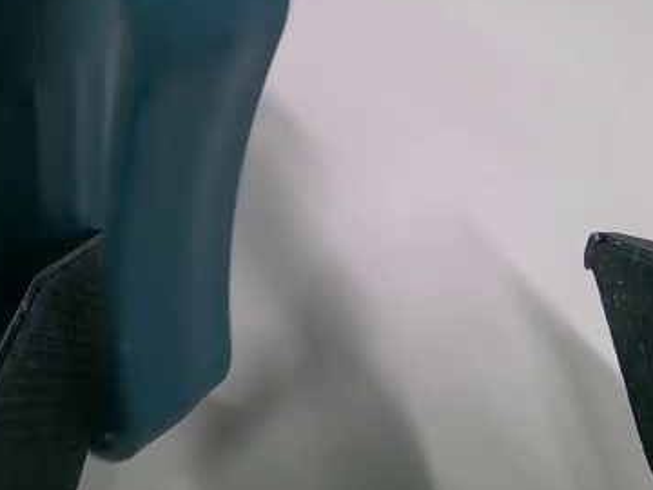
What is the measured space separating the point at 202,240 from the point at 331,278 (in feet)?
0.23

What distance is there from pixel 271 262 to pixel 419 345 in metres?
0.03

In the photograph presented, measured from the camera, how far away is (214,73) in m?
0.06

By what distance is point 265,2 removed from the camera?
0.06 m

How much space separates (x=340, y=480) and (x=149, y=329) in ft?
0.16

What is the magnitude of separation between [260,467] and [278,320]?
0.03m

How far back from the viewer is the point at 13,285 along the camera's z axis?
0.221ft

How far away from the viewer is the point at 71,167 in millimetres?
78

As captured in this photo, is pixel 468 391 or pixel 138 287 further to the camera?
pixel 468 391

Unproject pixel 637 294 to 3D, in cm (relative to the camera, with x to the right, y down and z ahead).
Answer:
(3.9, 0.6, 9.4)

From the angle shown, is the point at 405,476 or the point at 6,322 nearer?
the point at 6,322

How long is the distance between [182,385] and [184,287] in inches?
1.11

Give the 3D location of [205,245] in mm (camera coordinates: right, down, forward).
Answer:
(-13, 0, 75)

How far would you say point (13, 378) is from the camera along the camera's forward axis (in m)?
0.06

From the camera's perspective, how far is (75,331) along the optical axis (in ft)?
0.24

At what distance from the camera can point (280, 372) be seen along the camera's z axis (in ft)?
0.40

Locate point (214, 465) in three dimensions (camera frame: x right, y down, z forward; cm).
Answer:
(-1.7, 3.2, 10.6)

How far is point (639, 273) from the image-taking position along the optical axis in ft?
0.31

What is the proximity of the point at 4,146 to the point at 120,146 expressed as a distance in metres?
0.02

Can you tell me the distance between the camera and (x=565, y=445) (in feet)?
0.41
